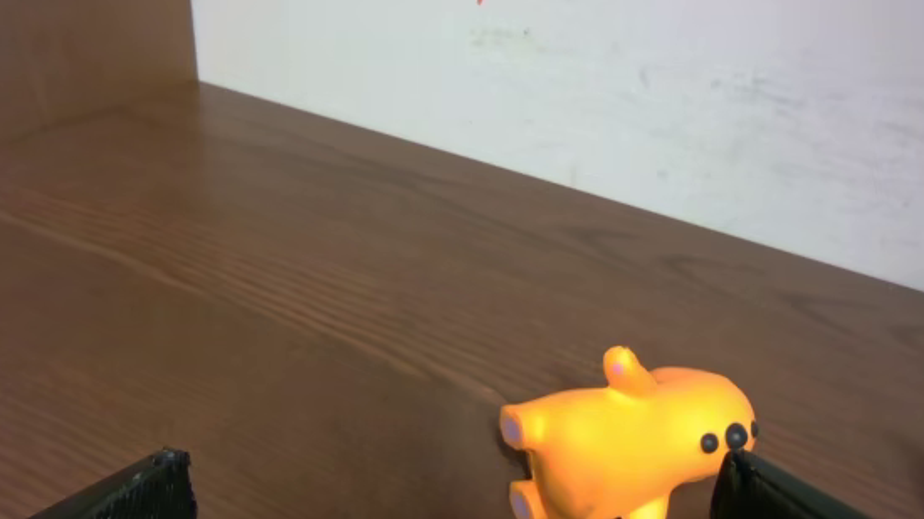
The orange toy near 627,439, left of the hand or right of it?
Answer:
right
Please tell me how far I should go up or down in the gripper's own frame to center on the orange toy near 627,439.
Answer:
0.097 m down
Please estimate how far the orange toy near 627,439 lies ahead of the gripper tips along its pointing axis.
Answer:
~0.120 m
